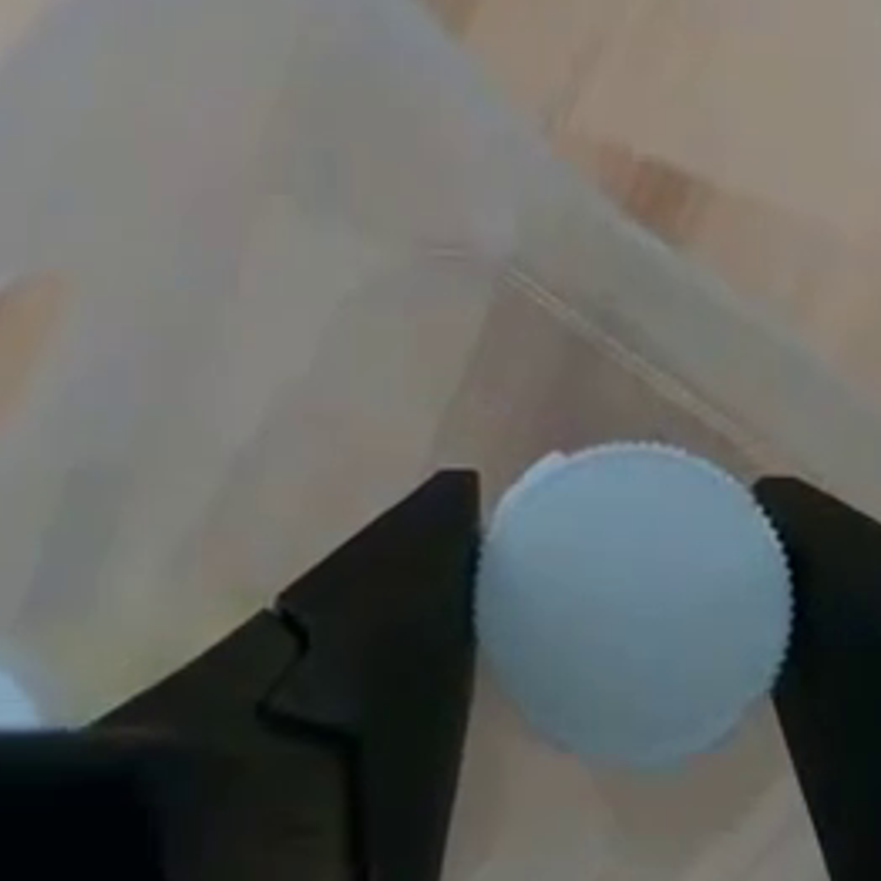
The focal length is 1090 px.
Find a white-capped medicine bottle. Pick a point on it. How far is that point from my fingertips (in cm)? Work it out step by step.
Where the fingertips would meet: at (634, 537), depth ≈ 11.0 cm
White-capped medicine bottle: at (623, 610), depth ≈ 9.4 cm
Ahead = object depth - fingertip depth = 9.4 - 11.0 = -1.6 cm
Right of the fingertips ≈ -0.2 cm
Down from the fingertips ≈ 0.4 cm
Total distance = √(ahead² + right² + down²) = √((-1.6)² + (-0.2)² + 0.4²) = 1.7 cm
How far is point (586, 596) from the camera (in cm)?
9.4
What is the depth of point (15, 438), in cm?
17.4
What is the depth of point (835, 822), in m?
0.085
